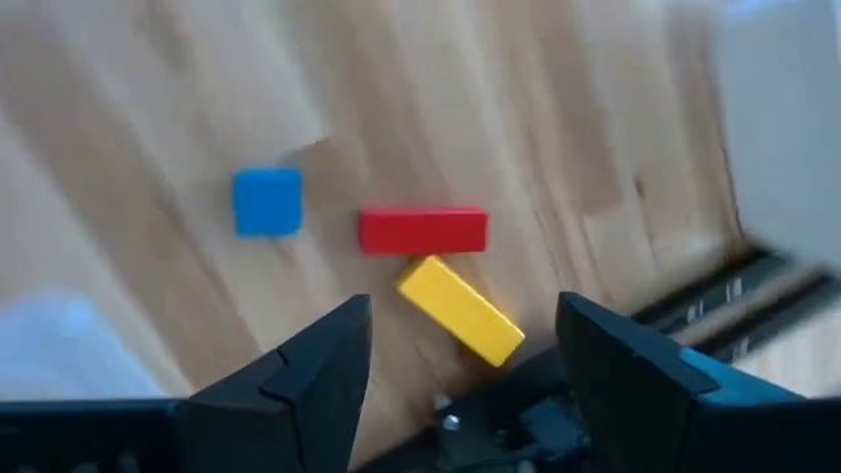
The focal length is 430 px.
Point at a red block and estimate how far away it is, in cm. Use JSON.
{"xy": [444, 229], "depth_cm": 24.8}
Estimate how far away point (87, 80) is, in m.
0.200
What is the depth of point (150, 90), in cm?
20.8
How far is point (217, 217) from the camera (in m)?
0.229
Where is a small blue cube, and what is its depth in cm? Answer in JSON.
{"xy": [267, 188], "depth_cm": 20.3}
